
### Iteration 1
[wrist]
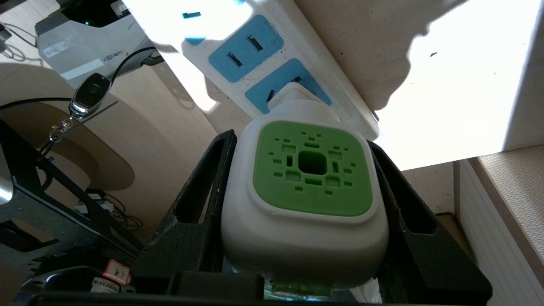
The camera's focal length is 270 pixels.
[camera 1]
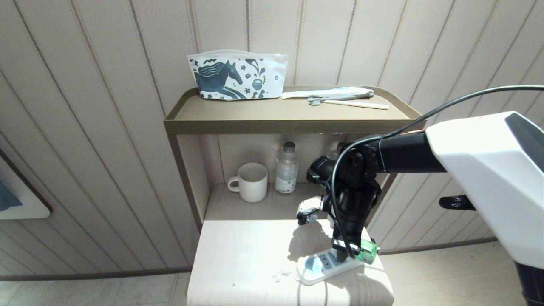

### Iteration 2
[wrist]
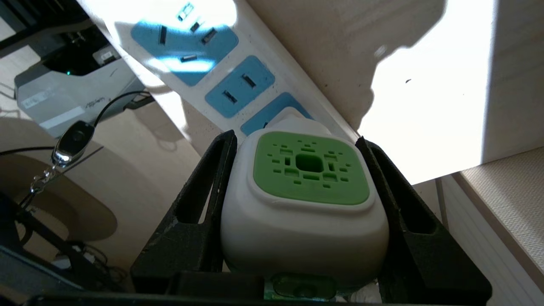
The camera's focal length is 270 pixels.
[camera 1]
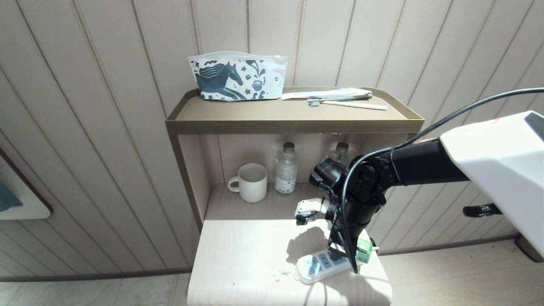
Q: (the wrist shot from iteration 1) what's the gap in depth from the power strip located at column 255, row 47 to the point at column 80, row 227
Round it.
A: approximately 0.14m
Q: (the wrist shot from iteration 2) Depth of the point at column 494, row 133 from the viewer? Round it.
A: approximately 0.23m
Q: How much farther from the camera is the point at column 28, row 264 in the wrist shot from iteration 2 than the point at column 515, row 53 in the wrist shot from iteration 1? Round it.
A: 0.09m
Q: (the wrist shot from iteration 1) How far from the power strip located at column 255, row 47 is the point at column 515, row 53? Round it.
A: approximately 0.18m
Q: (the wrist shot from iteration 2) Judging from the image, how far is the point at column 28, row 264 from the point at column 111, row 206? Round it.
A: approximately 0.99m
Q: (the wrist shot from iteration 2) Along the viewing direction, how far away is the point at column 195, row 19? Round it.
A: approximately 0.16m
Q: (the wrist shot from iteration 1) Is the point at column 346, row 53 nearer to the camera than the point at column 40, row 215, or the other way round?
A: the point at column 346, row 53
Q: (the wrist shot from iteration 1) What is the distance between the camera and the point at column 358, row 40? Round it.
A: approximately 0.19m
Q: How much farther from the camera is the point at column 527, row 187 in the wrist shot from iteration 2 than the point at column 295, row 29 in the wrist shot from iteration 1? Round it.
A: 0.04m
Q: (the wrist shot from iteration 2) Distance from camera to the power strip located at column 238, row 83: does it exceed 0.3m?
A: no
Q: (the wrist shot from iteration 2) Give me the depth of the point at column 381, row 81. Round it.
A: approximately 0.21m
